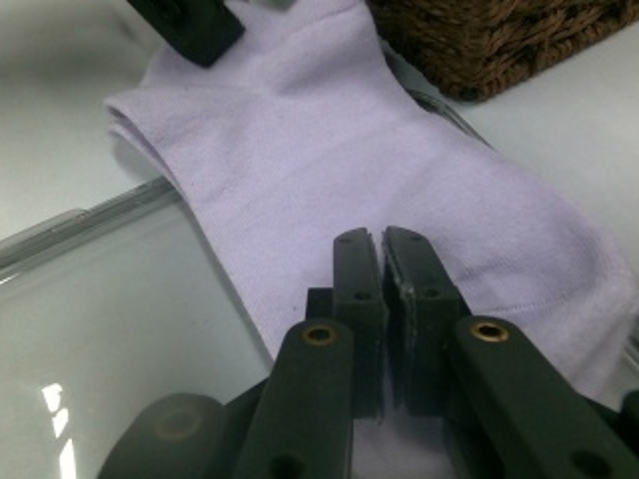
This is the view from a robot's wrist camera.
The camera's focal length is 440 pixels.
Where along the depth axis is the sock at (336,150), counting from the camera (mm)? Leave out the unit. 126
distance from camera to the point at (270,128) (mm)? Leave out the unit. 137
Determine whether the point at (510,246) is located at a distance greater than 40 millimetres from the camera. Yes
Depth of the point at (252,180) from the viewer (mm)? Leave out the unit. 125
Tell me the distance between the camera and the point at (322,332). Answer in mm. Leave out the unit. 68
